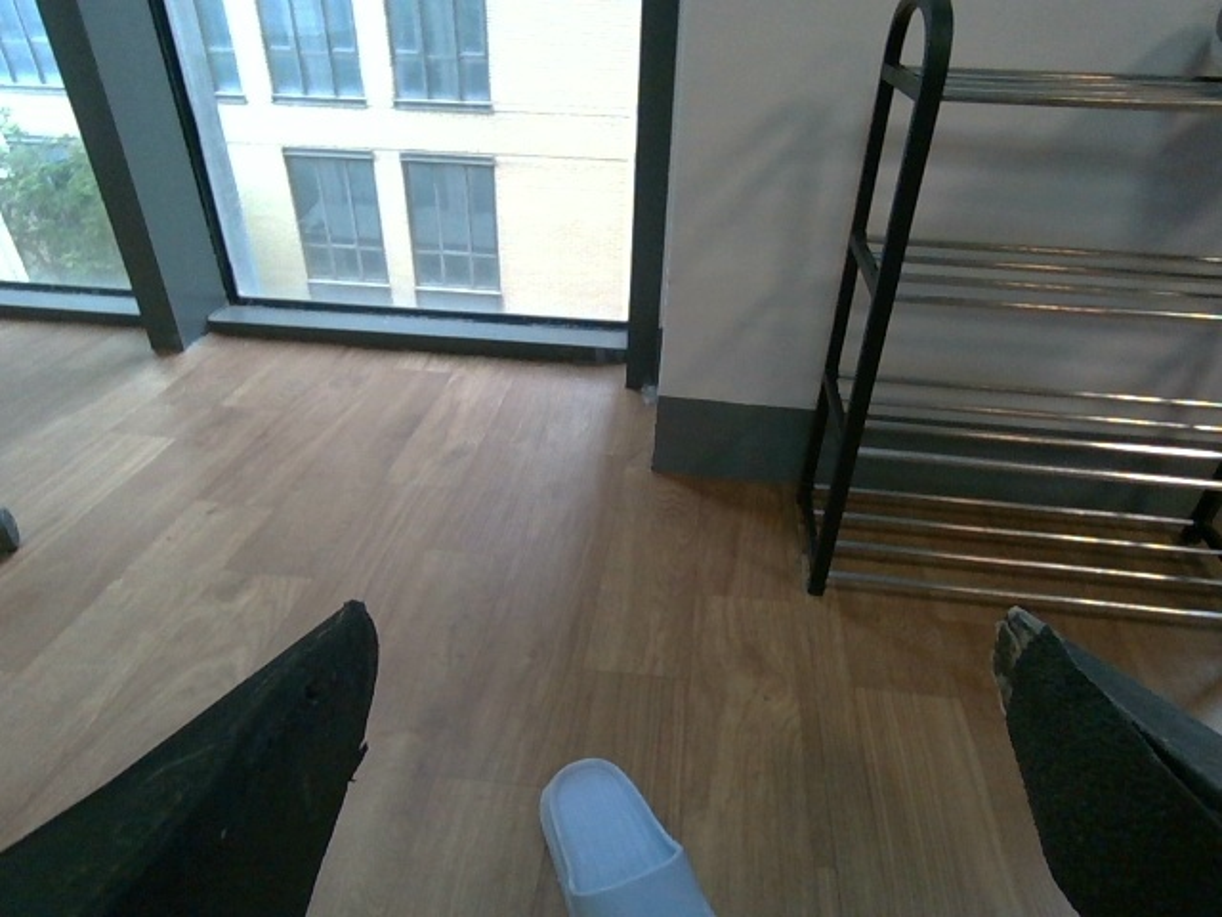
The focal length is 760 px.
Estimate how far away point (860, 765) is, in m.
0.672
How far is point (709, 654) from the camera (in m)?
0.776
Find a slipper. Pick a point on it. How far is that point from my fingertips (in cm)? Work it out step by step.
Where the fingertips would meet: pixel (677, 626), depth ≈ 10.2 cm
Slipper: pixel (621, 868), depth ≈ 56.9 cm
Forward = object depth − fingertip depth = 56.9 − 10.2 = 46.7 cm
Right of the fingertips ≈ 0.0 cm
Down from the fingertips ≈ 28.1 cm
Distance = √(forward² + right² + down²) = √(46.7² + 0.0² + 28.1²) = 54.5 cm
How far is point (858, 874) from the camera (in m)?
0.590
